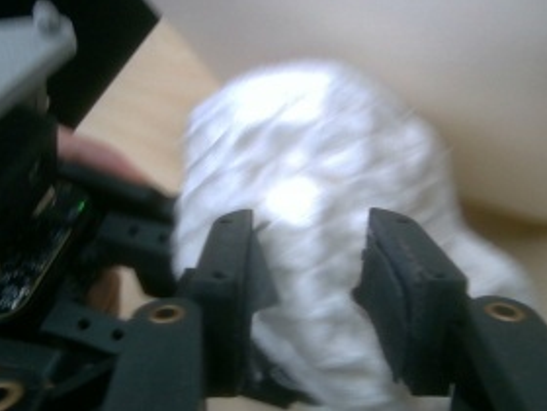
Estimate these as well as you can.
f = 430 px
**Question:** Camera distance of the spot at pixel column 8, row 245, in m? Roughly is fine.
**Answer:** 0.12

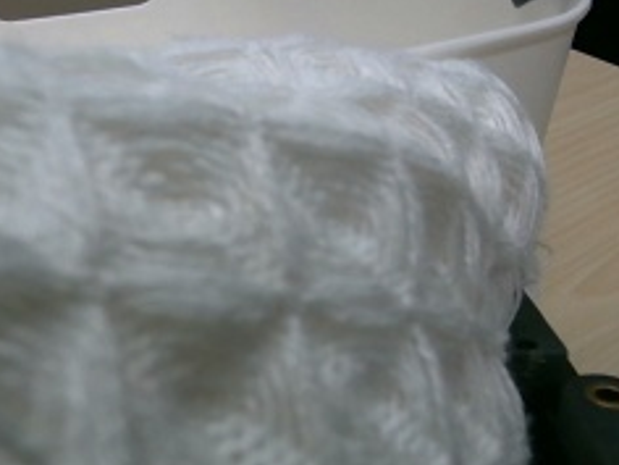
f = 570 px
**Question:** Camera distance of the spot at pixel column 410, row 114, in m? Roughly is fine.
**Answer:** 0.07

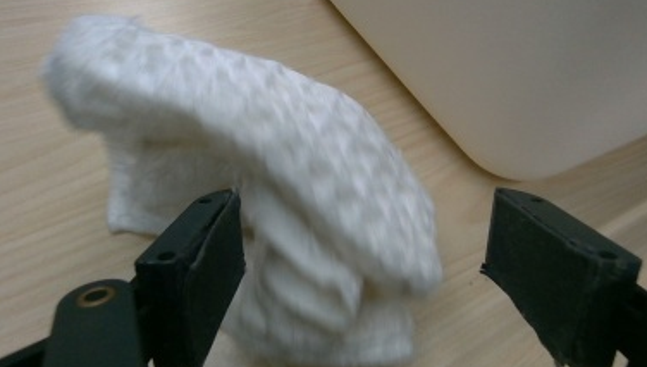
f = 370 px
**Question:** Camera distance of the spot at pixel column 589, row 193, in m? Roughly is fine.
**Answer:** 0.20

